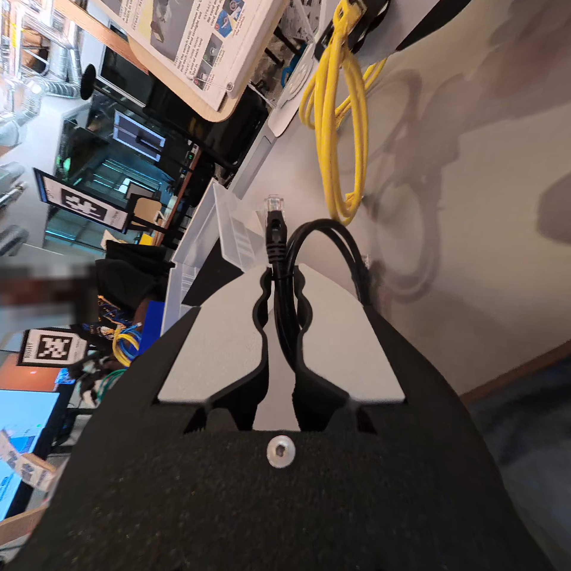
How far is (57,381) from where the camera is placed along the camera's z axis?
2.97 meters

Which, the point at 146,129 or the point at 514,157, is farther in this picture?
the point at 146,129

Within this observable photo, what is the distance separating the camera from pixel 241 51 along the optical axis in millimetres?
410

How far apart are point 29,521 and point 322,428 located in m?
0.95

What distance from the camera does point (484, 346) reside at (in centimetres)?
14.2

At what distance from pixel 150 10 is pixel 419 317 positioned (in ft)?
2.14

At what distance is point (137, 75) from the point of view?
12.964ft

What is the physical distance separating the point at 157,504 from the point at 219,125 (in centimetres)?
201.8

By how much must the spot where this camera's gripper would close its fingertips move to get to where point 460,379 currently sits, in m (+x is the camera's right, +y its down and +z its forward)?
(0.108, 0.067, 0.003)

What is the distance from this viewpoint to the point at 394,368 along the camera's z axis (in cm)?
7.1

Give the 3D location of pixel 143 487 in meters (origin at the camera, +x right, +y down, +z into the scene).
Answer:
(-0.026, 0.037, 0.044)

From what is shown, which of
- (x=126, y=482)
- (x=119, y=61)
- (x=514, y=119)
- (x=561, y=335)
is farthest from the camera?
(x=119, y=61)

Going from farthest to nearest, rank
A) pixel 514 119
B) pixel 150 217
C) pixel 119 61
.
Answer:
pixel 119 61 > pixel 150 217 > pixel 514 119

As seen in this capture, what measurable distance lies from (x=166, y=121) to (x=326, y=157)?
1.81 m

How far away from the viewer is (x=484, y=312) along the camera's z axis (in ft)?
0.48

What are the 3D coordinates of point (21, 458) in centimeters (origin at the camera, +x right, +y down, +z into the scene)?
(-161.7, 105.8, 146.6)

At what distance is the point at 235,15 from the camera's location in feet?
1.30

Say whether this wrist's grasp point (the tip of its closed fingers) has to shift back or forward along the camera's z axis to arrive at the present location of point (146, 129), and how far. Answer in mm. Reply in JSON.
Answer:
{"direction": "forward", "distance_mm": 1511}

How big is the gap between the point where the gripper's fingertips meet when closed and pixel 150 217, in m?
3.06

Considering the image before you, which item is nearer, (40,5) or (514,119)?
(514,119)

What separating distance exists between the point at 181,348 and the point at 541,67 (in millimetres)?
282

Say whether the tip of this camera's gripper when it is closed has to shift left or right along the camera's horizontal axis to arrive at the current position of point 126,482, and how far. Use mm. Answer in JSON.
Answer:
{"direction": "left", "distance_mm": 29}

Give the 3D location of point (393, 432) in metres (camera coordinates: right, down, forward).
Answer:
(0.025, 0.034, 0.056)

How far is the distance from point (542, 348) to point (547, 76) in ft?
0.59

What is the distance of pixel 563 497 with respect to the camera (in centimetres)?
14.4

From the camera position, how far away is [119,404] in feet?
0.20

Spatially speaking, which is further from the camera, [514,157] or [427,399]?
[514,157]
